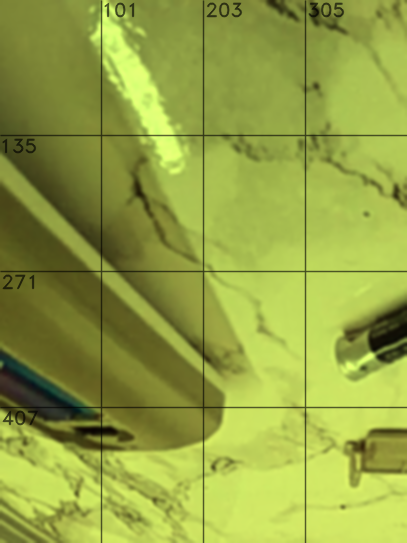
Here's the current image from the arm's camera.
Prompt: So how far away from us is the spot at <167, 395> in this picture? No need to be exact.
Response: Around 12 centimetres.

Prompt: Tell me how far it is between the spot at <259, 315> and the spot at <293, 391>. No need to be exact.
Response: Around 3 centimetres.

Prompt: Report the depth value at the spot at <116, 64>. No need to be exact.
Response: Around 9 centimetres.

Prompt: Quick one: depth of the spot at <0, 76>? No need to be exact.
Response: Around 9 centimetres.

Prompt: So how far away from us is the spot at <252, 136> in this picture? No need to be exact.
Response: Around 10 centimetres.

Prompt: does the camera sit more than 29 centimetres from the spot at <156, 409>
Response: No.

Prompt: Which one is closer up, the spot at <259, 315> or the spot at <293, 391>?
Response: The spot at <259, 315>.

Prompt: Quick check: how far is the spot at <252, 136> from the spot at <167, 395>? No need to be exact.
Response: Around 5 centimetres.

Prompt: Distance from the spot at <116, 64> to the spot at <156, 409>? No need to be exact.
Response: Around 7 centimetres.

